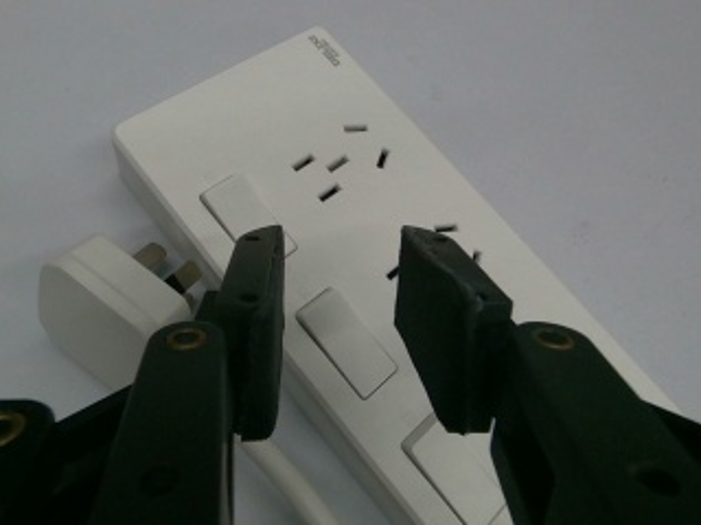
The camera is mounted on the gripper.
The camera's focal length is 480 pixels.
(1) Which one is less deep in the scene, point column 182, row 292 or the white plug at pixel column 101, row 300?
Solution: The white plug at pixel column 101, row 300
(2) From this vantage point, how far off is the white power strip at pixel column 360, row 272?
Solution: 13.9 centimetres
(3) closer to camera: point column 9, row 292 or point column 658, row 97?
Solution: Point column 9, row 292
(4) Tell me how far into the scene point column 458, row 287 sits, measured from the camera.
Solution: 8.2 centimetres
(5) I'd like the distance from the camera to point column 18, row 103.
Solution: 15.3 centimetres
